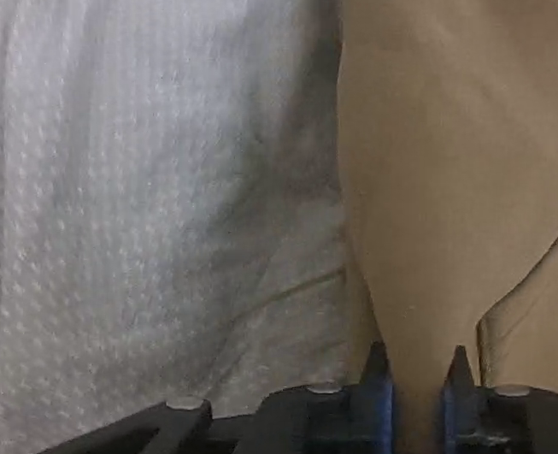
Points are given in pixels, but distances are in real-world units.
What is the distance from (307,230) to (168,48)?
3.94 inches

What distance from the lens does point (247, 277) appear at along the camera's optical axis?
0.865ft

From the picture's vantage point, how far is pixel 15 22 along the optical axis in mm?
233

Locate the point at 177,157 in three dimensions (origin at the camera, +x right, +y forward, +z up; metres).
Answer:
(-0.042, 0.263, 0.028)

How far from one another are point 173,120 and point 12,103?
7.0cm

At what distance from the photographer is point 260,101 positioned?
11.35 inches

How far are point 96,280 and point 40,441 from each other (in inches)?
2.45

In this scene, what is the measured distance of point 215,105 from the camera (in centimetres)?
27.8

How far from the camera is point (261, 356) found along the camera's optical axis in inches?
10.00

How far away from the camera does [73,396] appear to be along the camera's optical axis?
8.49 inches

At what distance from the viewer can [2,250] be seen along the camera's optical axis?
217mm

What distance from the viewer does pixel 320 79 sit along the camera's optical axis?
0.30 m

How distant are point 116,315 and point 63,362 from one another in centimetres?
2.7

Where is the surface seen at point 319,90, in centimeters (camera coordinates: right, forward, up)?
(1.8, 30.4, 6.5)

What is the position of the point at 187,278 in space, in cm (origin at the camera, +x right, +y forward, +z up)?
(-3.6, 25.3, -2.0)

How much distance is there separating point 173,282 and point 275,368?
0.05m

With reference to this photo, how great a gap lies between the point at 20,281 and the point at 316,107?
15.7 centimetres

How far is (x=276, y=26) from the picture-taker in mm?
304
